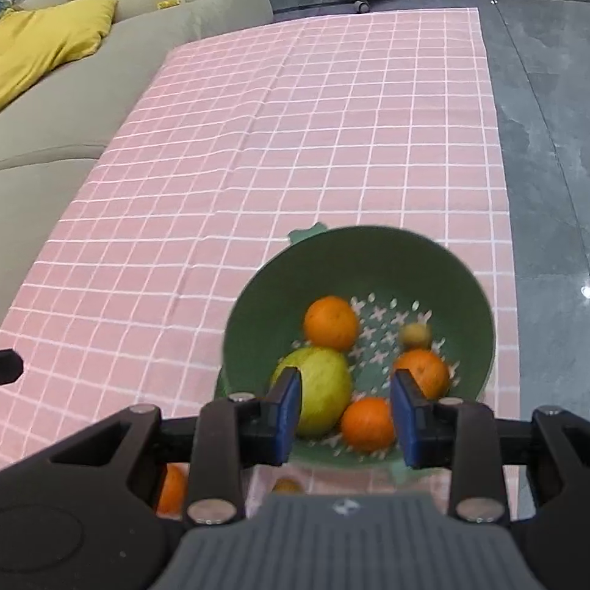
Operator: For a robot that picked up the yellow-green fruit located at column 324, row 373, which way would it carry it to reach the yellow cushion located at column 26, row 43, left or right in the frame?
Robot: Left.
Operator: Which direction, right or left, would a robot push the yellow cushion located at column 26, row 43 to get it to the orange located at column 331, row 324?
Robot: Right.
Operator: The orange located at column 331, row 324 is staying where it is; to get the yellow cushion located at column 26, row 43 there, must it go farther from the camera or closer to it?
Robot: Closer.
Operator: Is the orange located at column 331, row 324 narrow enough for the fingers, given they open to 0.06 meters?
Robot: Yes.
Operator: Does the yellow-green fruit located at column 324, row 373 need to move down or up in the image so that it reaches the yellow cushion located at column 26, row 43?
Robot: Up.
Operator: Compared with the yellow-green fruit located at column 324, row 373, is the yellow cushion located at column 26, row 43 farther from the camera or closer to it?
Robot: Farther.
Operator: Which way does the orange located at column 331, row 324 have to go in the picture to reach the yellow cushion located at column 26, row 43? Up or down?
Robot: Up.
